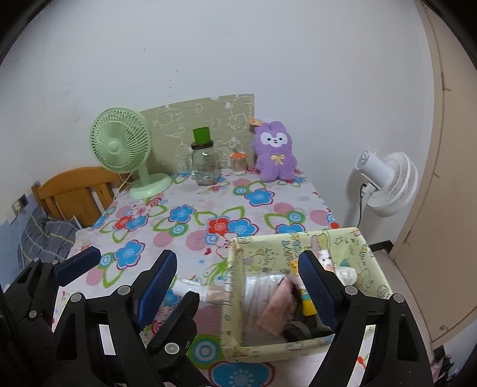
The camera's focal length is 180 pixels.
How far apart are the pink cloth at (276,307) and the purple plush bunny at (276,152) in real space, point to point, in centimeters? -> ~46.0 centimeters.
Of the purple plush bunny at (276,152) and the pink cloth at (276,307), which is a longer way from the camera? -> The purple plush bunny.
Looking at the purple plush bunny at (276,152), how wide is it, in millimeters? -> ~128 millimeters.
